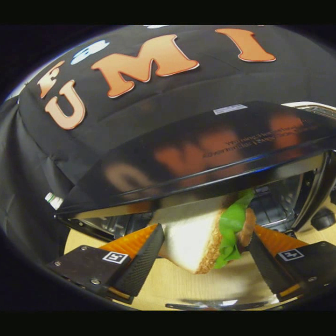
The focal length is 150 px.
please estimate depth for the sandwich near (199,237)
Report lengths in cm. around 11.8cm
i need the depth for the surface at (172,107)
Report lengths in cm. around 54.3cm
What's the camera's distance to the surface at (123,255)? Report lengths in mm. around 81mm
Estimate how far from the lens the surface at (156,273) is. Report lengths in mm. around 227mm
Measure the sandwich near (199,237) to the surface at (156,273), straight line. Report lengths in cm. around 20.2cm
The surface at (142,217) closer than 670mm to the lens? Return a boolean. true
